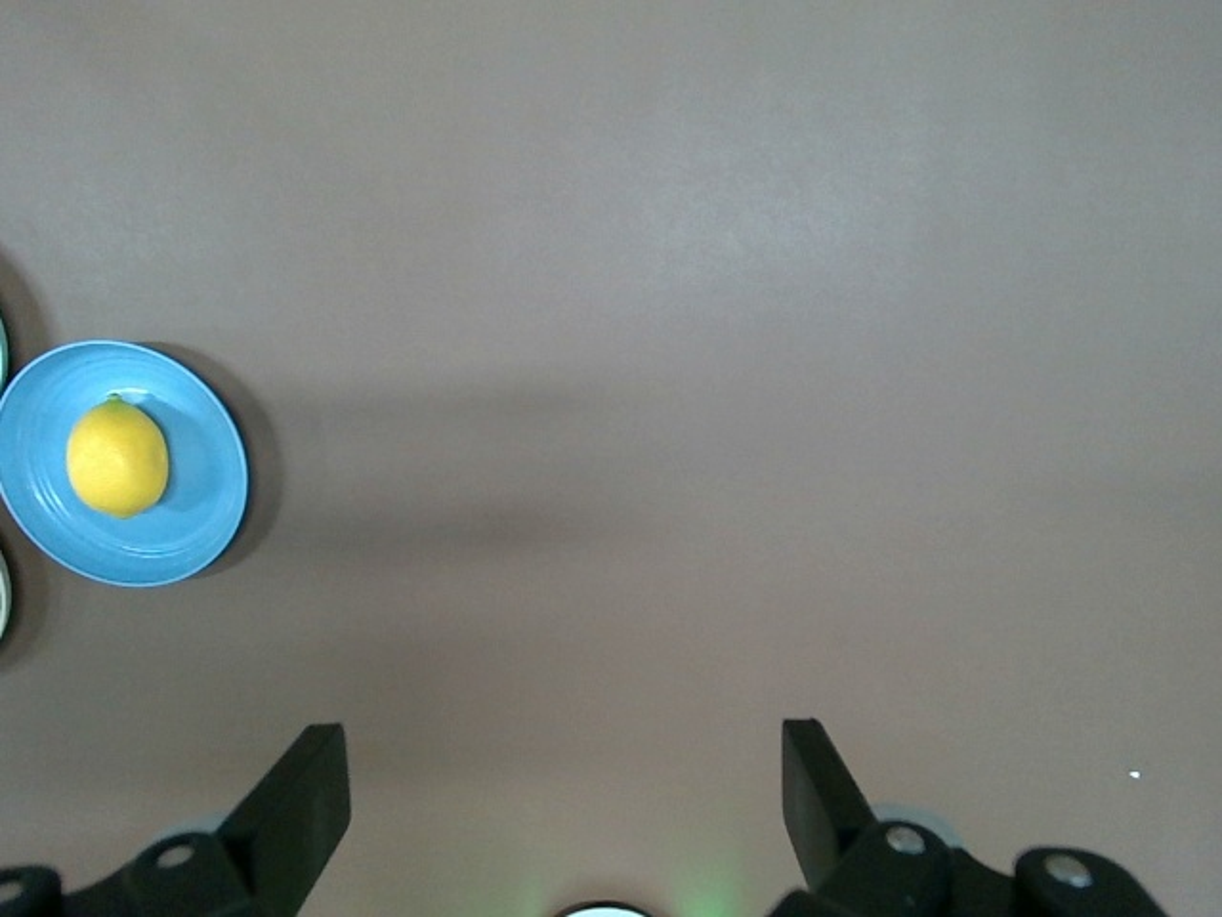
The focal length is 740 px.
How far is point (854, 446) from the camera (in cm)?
58.7
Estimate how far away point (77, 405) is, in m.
0.578
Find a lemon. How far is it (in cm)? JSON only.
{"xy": [117, 444], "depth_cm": 53.4}
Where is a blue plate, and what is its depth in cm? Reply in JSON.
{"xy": [167, 543], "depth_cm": 60.1}
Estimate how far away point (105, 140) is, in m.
0.542
